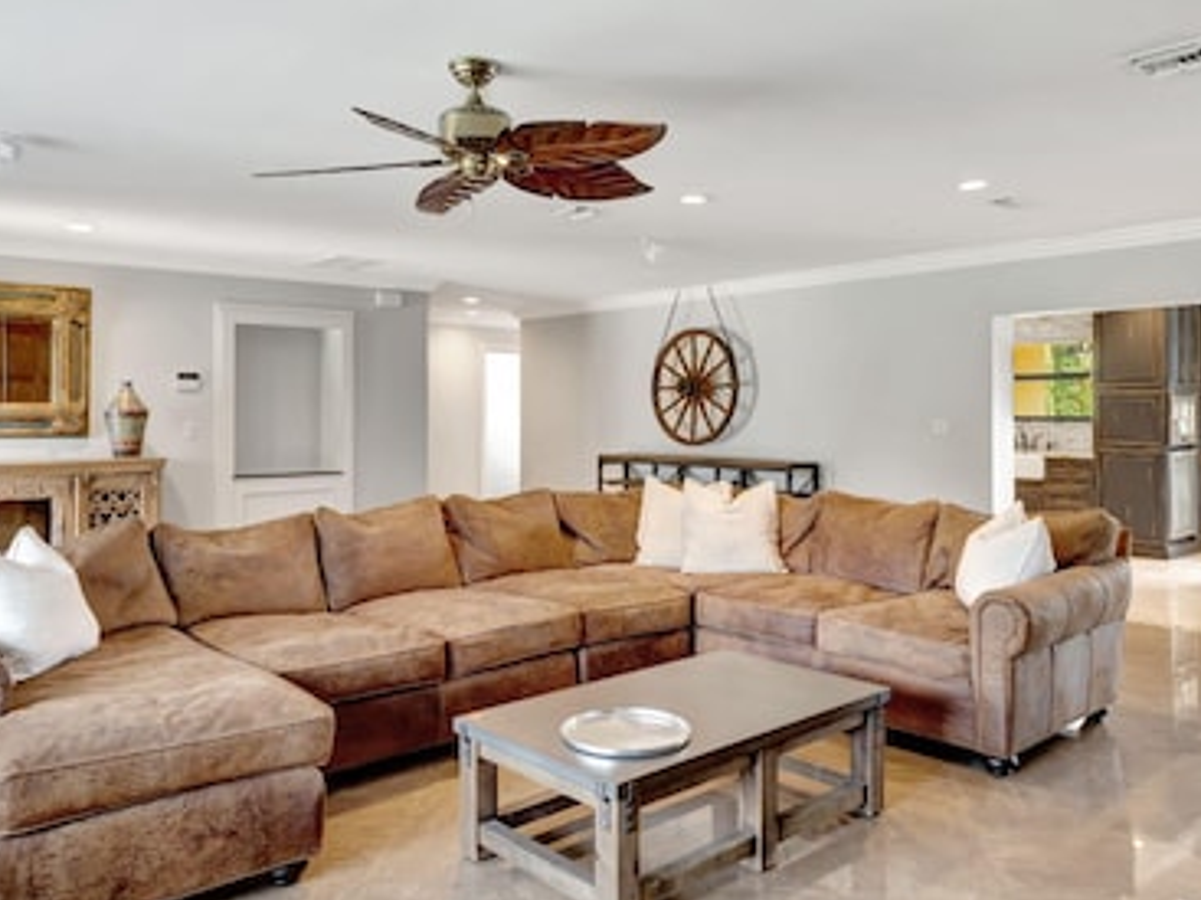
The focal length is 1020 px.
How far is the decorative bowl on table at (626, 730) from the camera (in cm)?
283.0
